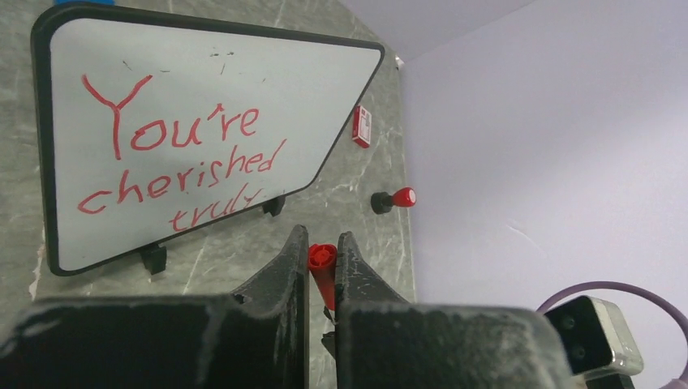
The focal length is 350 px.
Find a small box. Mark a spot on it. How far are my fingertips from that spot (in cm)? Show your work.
Where the fingertips would meet: pixel (328, 237), depth ≈ 14.9 cm
Small box: pixel (364, 137), depth ≈ 65.1 cm
Ahead = object depth − fingertip depth = 65.1 − 14.9 = 50.2 cm
Right of the fingertips ≈ 4.6 cm
Down from the fingertips ≈ -12.8 cm
Straight-line distance = √(ahead² + right² + down²) = √(50.2² + 4.6² + (-12.8)²) = 52.0 cm
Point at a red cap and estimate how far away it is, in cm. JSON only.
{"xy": [405, 196], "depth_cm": 61.0}
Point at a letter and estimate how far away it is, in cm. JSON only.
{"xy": [82, 208], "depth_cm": 23.1}
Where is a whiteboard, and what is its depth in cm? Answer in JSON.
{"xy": [196, 107], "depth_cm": 24.1}
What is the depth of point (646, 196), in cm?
54.7
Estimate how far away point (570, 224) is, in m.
0.605
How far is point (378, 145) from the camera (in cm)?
71.0
